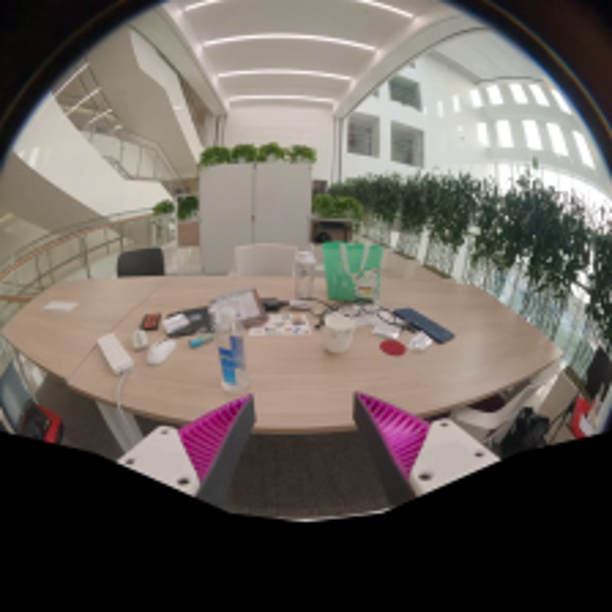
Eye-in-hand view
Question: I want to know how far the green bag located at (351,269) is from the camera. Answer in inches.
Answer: 40

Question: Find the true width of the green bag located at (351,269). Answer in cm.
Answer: 23

